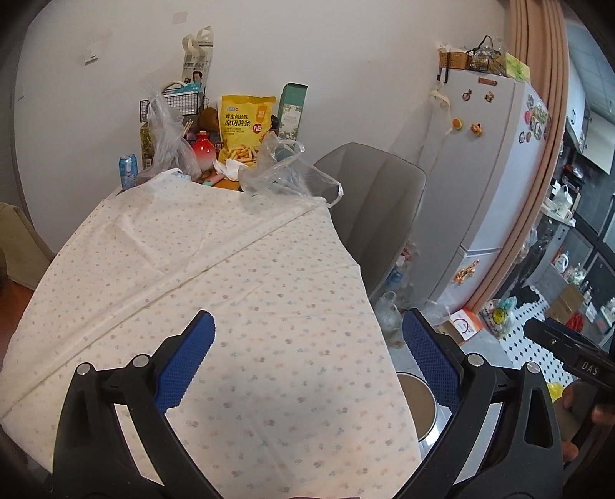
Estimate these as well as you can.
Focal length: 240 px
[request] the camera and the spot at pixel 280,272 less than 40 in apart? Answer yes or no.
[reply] Yes
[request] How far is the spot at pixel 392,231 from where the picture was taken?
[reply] Around 28.3 in
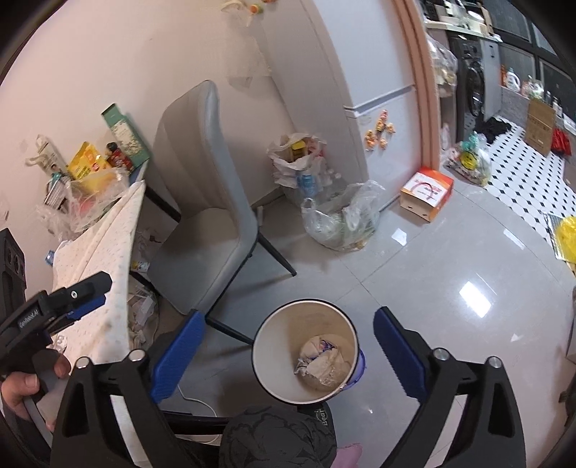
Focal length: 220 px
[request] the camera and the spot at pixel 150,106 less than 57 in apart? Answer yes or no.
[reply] Yes
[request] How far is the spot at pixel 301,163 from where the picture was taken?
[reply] Around 37.4 in
